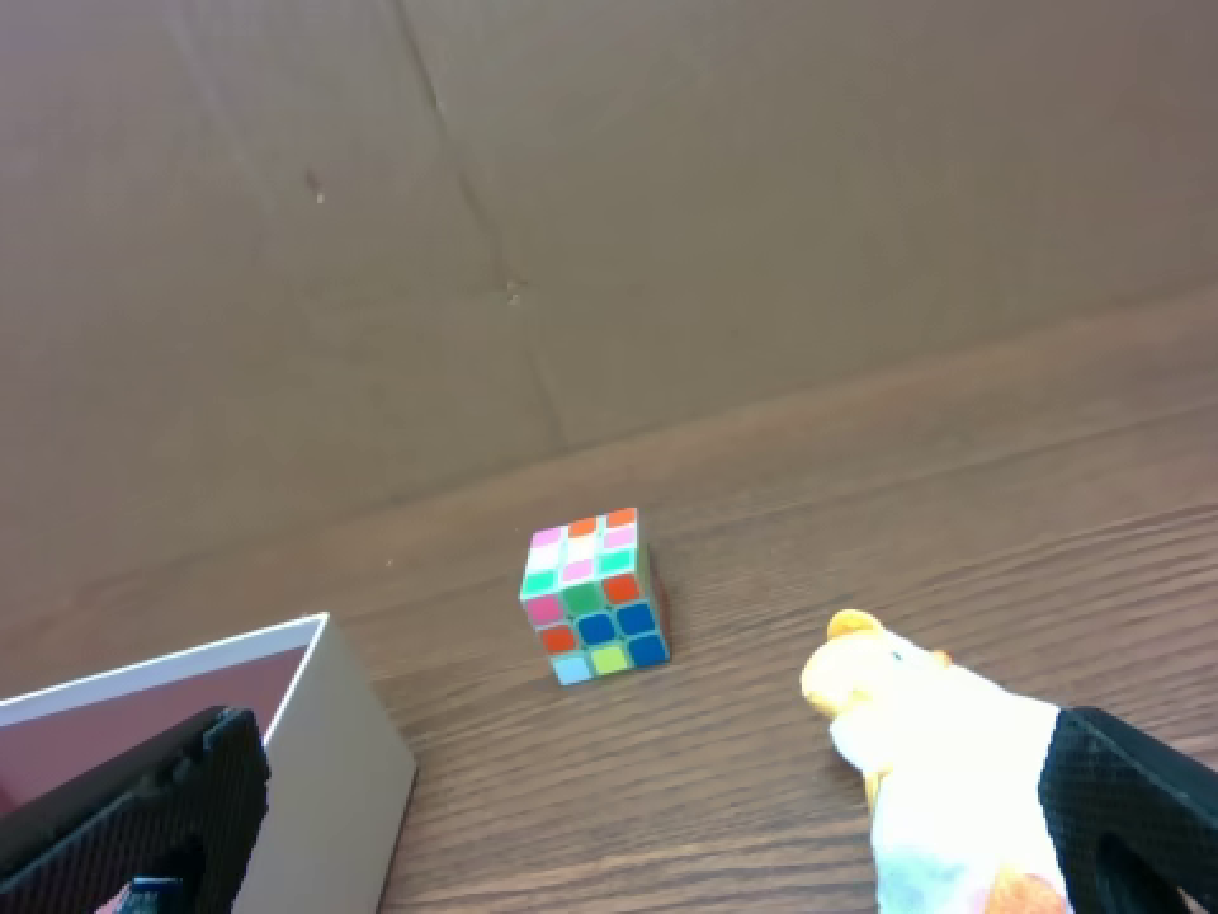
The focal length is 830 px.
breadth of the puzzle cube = 2.4 inches
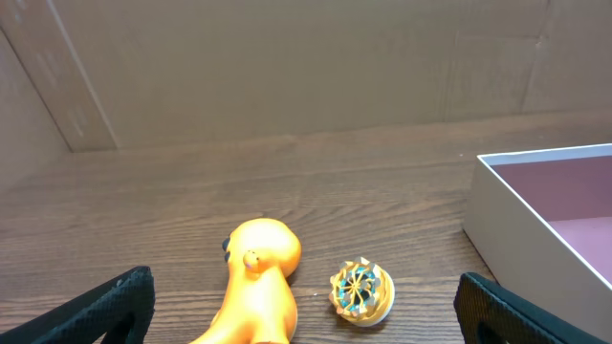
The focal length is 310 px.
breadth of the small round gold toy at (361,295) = 2.0 inches
